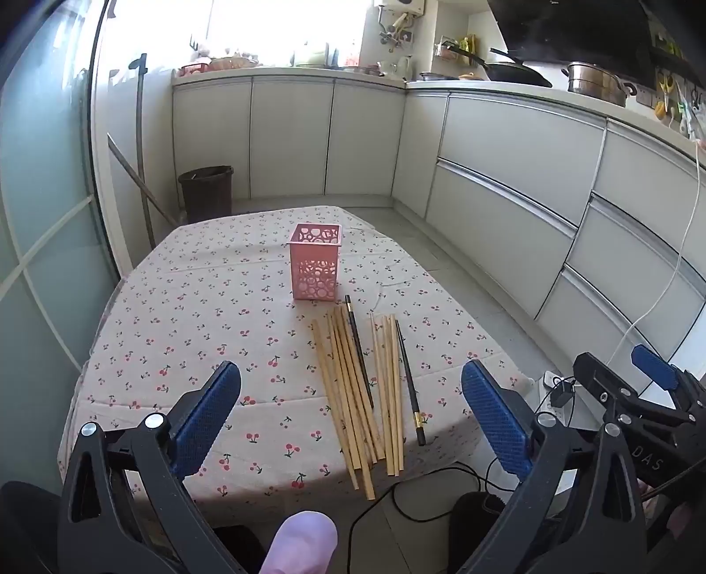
In the real scene, the spot at <257, 284> and the spot at <537, 186> are separated by 80 centimeters, point to point.
From where the picture was taken, the spot at <380, 89> is about 115 centimeters away.
By my estimate, the spot at <401, 251> is 60 centimeters from the camera.
